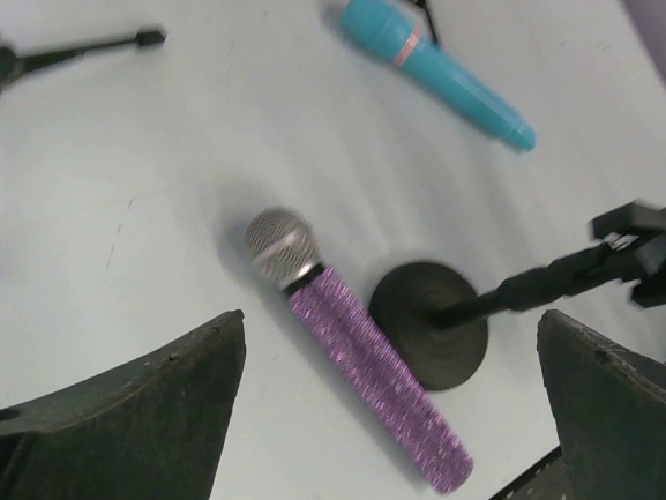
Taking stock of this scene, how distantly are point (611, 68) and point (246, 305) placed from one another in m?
0.59

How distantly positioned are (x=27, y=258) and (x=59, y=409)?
287mm

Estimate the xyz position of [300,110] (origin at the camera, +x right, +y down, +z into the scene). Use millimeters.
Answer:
(-26, -120, 434)

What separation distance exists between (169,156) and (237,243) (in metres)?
0.08

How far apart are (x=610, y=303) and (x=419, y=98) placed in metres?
0.29

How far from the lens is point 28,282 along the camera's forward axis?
32.4 centimetres

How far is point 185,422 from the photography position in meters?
0.11

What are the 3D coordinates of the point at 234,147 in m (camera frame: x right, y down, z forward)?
(-0.075, -0.080, 0.401)

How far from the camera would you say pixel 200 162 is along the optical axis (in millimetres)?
387

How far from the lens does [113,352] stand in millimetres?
327

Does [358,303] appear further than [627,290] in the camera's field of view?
No

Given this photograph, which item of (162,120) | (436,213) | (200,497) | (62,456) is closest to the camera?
(62,456)

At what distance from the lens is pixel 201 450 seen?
118 millimetres

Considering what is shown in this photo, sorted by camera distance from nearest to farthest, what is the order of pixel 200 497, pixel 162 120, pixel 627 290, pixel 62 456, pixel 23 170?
pixel 62 456 → pixel 200 497 → pixel 23 170 → pixel 162 120 → pixel 627 290

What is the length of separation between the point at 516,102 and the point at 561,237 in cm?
16.2

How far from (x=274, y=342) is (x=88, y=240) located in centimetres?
13.8

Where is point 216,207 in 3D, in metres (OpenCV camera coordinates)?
(-0.084, -0.031, 0.381)

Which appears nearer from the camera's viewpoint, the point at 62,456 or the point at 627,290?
the point at 62,456

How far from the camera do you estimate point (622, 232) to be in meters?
0.22

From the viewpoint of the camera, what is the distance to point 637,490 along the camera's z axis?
0.08 metres

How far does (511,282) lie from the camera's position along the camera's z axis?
0.30 m

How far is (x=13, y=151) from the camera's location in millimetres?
345
